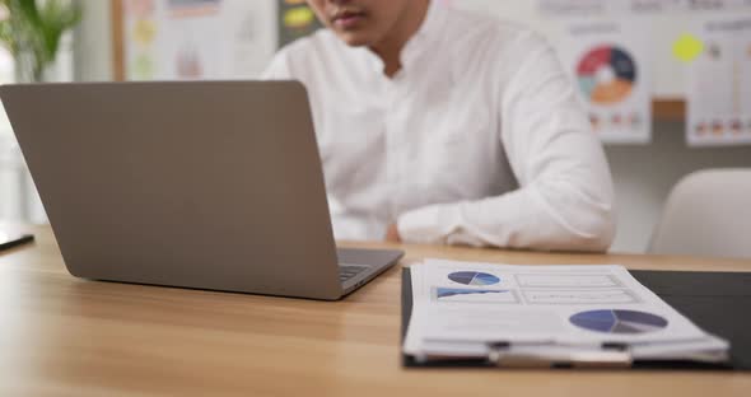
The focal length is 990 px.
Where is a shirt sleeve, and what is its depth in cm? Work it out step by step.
Pixel: (537, 169)
Edges: (499, 246), (570, 83)
Size in pixels = √((570 - 499)² + (246 - 83)²) = 178 px
Real size ≈ 21.0 cm
Depth = focal length × real size / size in pixels = 990 × 21.0 / 178 = 116.8 cm
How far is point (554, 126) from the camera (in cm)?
125.5
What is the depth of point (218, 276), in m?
0.896
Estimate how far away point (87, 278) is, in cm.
95.3
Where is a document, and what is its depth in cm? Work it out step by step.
Pixel: (546, 313)
Edges: (414, 303), (727, 344)
Size in pixels = √((727 - 414)² + (344 - 303)²) = 316 px
Real size ≈ 25.1 cm
Depth = focal length × real size / size in pixels = 990 × 25.1 / 316 = 78.6 cm
